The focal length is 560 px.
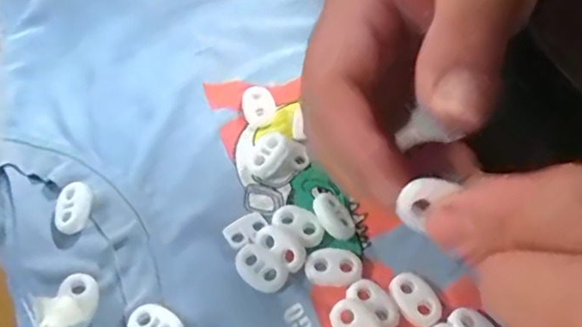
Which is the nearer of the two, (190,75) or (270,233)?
(270,233)

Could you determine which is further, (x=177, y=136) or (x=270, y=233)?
(x=177, y=136)

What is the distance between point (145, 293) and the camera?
0.220 m

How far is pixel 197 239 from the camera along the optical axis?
0.233 metres

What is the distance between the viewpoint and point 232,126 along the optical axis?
268 mm

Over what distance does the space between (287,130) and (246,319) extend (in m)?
0.092

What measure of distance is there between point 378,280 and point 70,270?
4.82 inches

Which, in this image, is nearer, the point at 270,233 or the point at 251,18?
the point at 270,233

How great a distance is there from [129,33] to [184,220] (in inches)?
4.45

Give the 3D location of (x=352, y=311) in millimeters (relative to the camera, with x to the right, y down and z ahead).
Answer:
(23, 55, 208)

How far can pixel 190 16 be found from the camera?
30.4 cm

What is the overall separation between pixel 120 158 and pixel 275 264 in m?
0.088

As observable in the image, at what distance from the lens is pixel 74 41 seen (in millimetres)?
289

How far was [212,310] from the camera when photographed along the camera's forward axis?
21.8 centimetres

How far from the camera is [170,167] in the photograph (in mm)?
254

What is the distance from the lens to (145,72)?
0.921 feet

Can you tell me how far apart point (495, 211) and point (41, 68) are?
23.7 cm

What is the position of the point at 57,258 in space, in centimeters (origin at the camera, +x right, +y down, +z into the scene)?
(-9.3, 3.8, 22.8)

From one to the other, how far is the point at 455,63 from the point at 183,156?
0.146 m

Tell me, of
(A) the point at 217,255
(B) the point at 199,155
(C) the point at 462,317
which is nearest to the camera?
(C) the point at 462,317

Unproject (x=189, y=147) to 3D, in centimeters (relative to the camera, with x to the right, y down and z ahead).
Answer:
(-4.7, -0.8, 26.1)

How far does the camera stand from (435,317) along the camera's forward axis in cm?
21.1

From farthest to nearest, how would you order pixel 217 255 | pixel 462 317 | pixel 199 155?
pixel 199 155 → pixel 217 255 → pixel 462 317
